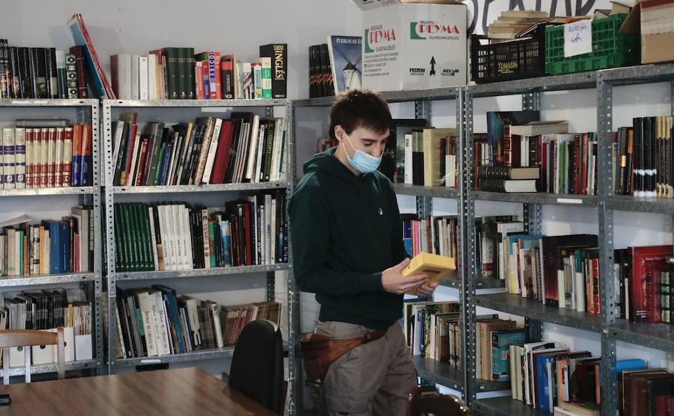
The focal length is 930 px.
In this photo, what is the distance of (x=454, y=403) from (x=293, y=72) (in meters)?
3.45

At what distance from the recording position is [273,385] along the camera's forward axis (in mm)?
2869

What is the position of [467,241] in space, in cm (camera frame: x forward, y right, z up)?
(384, 54, -14)

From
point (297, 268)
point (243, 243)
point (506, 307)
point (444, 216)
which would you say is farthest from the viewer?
point (243, 243)

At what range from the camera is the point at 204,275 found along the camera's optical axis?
4.99m

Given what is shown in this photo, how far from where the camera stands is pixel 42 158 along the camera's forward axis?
15.1 ft

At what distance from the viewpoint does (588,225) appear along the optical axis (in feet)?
12.2

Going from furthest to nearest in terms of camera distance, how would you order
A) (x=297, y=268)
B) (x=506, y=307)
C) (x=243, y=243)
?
(x=243, y=243)
(x=506, y=307)
(x=297, y=268)

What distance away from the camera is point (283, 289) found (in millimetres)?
5391

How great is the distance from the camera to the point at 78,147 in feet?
15.3

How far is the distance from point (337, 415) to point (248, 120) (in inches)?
88.9

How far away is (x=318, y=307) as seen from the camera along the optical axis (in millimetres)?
5273

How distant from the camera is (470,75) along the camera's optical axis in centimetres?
390

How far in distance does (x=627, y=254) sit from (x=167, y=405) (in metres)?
1.60

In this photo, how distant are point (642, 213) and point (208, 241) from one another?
2.37 metres

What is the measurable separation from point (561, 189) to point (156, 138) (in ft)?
7.30

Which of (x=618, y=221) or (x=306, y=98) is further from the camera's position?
(x=306, y=98)

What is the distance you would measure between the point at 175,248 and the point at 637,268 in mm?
2552

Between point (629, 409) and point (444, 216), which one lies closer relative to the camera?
point (629, 409)

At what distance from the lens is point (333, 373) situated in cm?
309

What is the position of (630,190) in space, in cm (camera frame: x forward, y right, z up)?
(311, 98, 6)

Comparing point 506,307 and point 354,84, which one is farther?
point 354,84

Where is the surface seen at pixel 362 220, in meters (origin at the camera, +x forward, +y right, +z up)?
(3.11, 0.08, -0.04)
